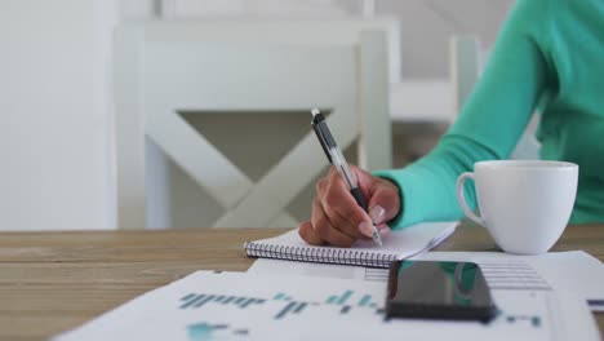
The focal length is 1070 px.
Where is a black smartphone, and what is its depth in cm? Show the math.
Position in the image: (438, 291)
Endpoints: (389, 287), (492, 297)
Apparent span = sqrt((492 - 389)^2 + (297 - 287)^2) = 103 px
True span ≈ 8.0 cm
Depth = focal length * true span / apparent span = 1070 * 8.0 / 103 = 83.1 cm
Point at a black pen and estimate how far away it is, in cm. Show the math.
Position in the image: (340, 163)
Endpoints: (311, 110), (381, 244)
Apparent span = sqrt((381 - 311)^2 + (244 - 110)^2) = 151 px
True span ≈ 15.2 cm
Depth = focal length * true span / apparent span = 1070 * 15.2 / 151 = 107.7 cm
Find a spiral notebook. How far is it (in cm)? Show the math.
Position in the image: (358, 251)
Endpoints: (247, 253), (453, 230)
Apparent span = sqrt((453 - 247)^2 + (253 - 230)^2) = 207 px
True span ≈ 20.4 cm
Depth = focal length * true span / apparent span = 1070 * 20.4 / 207 = 105.4 cm
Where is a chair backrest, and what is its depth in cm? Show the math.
Position in the image: (243, 89)
Endpoints: (116, 131), (387, 92)
Apparent span = sqrt((387 - 116)^2 + (131 - 92)^2) = 274 px
True span ≈ 41.0 cm
Depth = focal length * true span / apparent span = 1070 * 41.0 / 274 = 160.1 cm
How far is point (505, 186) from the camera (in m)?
1.04
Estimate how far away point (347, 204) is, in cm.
107.8
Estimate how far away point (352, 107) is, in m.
1.62
